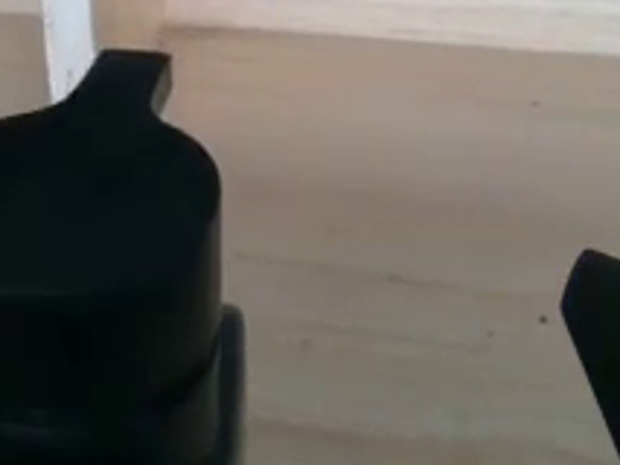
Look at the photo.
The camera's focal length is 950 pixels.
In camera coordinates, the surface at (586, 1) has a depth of 37.7 cm.
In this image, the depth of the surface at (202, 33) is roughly 40.8 cm.
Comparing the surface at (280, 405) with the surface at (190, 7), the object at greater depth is the surface at (190, 7).
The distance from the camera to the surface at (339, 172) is 33.0 cm.
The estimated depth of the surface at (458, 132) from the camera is 34.9 cm.
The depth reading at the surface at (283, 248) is 29.9 cm.
